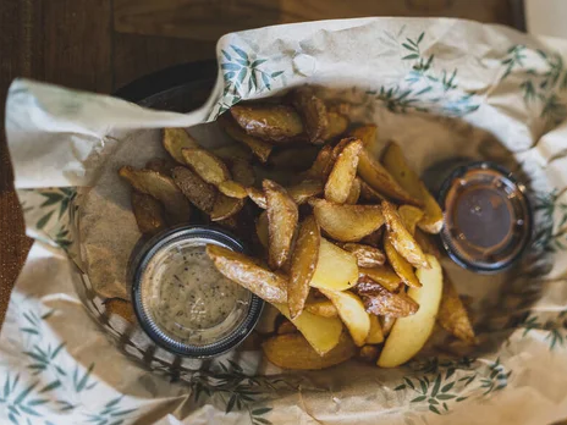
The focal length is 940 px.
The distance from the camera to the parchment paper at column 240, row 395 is 467mm.
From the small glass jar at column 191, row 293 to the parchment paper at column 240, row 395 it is 56mm.
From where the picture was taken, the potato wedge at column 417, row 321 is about 489mm away.
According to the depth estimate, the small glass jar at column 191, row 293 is 469mm from the camera.
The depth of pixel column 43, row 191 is 432mm.
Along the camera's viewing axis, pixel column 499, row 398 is 508mm out.
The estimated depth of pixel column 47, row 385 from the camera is 431mm.
